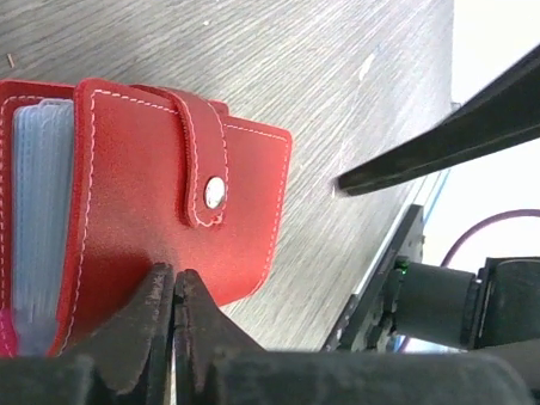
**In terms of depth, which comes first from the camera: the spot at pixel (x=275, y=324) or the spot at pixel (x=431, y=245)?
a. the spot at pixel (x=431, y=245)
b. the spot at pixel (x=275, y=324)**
b.

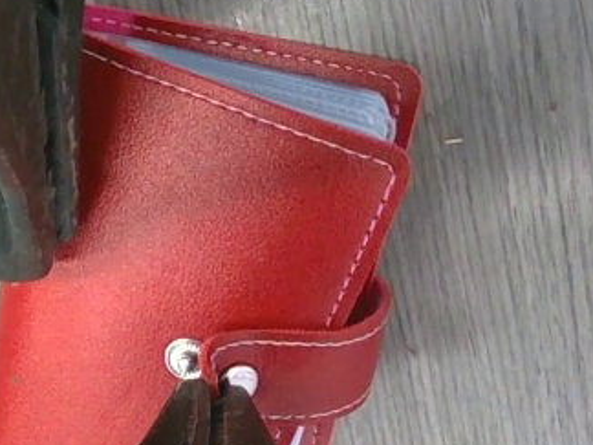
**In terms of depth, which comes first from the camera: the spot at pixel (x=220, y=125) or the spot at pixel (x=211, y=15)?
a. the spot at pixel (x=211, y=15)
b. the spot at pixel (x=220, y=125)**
b.

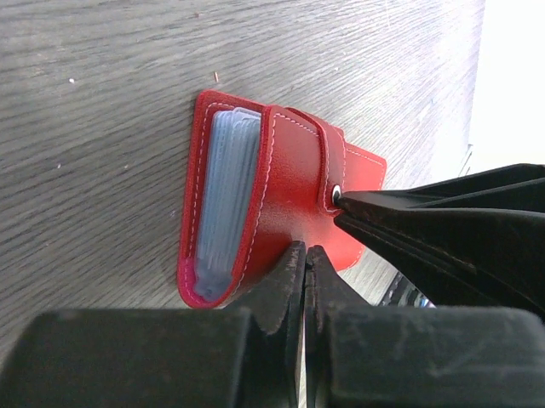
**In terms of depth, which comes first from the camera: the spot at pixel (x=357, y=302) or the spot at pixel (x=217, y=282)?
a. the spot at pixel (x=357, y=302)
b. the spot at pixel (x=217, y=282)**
a.

